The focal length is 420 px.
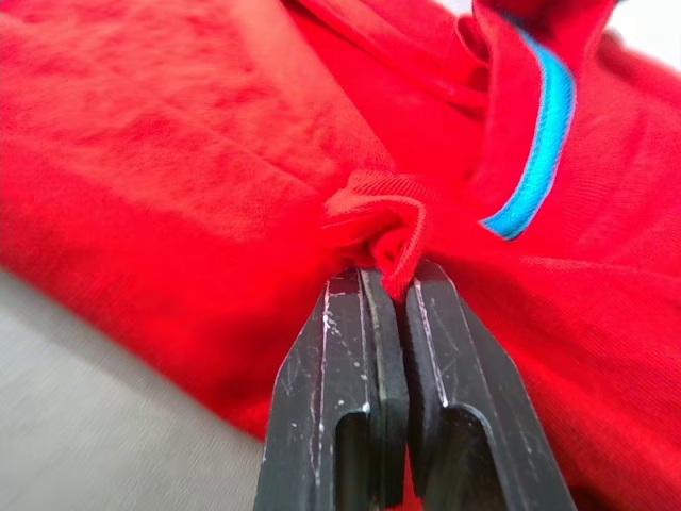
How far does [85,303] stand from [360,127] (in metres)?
0.080

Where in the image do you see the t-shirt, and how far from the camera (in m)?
(203, 181), 0.099 m

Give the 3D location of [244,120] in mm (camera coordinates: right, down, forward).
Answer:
(-26, -36, 113)

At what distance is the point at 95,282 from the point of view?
8.6 cm

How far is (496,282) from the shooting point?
0.291ft

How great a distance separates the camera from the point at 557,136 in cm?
11.1

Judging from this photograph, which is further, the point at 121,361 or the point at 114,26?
the point at 114,26

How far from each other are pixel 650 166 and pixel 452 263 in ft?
0.241

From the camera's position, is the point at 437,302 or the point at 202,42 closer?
the point at 437,302

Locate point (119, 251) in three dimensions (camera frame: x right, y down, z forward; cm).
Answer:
(-4.7, -0.1, 8.7)

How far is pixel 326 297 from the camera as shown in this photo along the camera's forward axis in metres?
0.073

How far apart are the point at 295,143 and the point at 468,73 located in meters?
0.065

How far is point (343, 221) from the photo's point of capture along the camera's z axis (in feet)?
0.284

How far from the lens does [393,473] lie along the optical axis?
62 millimetres

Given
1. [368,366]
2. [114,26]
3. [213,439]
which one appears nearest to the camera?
[368,366]

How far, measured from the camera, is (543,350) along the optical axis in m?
0.086

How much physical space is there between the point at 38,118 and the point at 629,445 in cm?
14.5

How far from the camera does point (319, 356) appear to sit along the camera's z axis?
0.063 m
